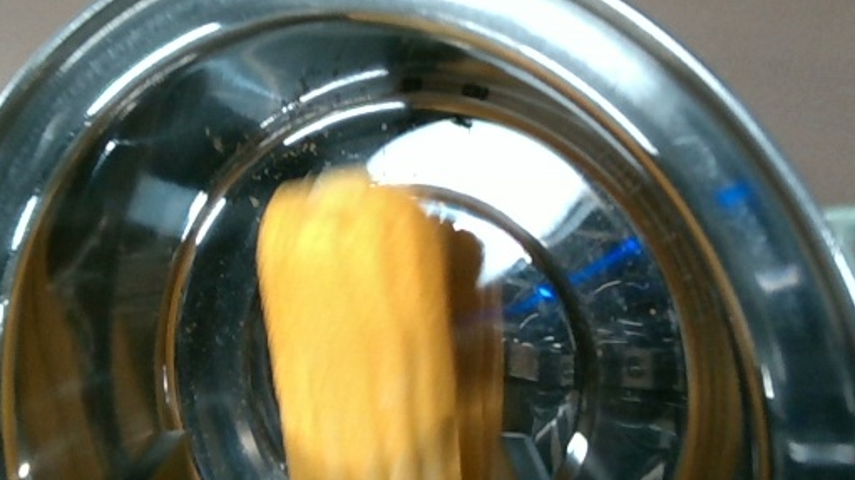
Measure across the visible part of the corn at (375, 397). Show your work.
True span ≈ 4.3 cm
Edges: (280, 404), (455, 393)
Apparent span = √((455 - 280)² + (404 - 393)²) = 175 px
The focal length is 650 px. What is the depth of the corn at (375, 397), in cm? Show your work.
Depth = focal length × true span / apparent span = 650 × 4.3 / 175 = 16.0 cm
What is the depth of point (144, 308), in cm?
21.8
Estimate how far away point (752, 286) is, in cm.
12.4
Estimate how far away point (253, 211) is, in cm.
21.6
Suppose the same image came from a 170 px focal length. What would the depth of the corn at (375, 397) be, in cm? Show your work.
Depth = focal length × true span / apparent span = 170 × 4.3 / 175 = 4.2 cm
